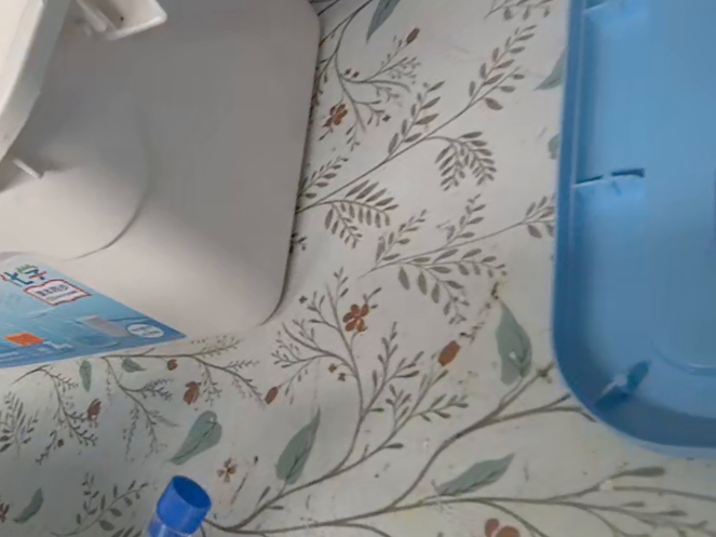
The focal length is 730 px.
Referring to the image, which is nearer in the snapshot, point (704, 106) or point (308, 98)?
point (704, 106)

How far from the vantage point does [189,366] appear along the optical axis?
1.199 ft

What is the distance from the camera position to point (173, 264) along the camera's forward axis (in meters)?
0.289

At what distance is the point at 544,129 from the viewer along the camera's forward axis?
0.315m

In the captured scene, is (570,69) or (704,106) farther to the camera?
(570,69)

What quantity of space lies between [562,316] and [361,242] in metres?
0.106

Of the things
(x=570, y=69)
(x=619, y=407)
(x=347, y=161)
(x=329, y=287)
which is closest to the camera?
(x=619, y=407)

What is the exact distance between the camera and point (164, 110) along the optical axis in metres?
0.278

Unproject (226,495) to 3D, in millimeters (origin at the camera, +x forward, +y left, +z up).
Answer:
(317, 61, -95)

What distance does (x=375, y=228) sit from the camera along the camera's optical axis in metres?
0.339

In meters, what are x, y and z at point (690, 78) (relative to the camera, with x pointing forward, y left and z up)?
(0.284, -0.109, 0.060)

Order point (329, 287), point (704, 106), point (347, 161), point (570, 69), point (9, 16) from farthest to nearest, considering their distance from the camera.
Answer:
point (9, 16)
point (347, 161)
point (329, 287)
point (570, 69)
point (704, 106)

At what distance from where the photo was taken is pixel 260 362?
0.341m

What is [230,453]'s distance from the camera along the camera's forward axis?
1.073 feet

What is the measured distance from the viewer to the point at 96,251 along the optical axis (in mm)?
268

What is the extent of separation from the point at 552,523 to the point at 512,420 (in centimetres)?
3.5

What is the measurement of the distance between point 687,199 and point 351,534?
0.158 m

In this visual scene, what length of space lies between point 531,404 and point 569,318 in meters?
0.030

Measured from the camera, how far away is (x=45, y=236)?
0.833 ft

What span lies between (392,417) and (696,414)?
0.101 meters

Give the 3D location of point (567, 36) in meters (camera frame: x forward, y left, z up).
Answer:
(0.304, -0.075, 0.082)

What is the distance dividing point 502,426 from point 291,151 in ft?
0.545

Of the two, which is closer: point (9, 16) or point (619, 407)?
point (619, 407)
